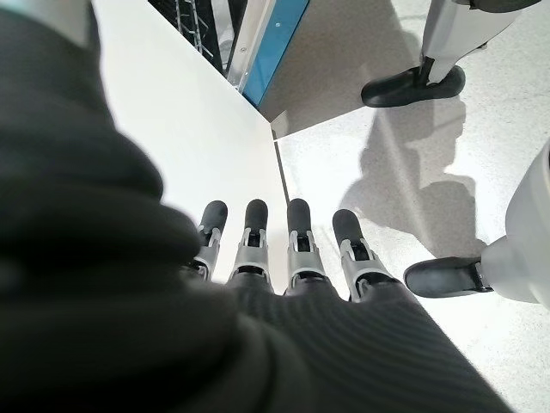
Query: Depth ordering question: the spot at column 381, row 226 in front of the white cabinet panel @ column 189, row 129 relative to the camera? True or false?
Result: false
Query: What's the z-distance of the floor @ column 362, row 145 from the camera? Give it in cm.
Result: Roughly 52.8 cm from the viewpoint.
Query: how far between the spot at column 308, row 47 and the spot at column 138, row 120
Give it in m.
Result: It comes to 0.537 m.
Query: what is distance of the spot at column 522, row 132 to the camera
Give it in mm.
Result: That's 425 mm.
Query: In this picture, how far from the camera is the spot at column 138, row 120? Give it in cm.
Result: About 23.0 cm.
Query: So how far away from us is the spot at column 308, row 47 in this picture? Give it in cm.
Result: 60.6 cm, roughly.
